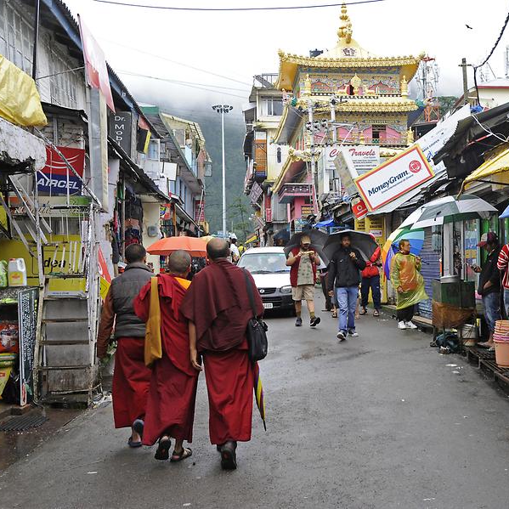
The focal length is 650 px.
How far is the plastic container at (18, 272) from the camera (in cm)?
820.3
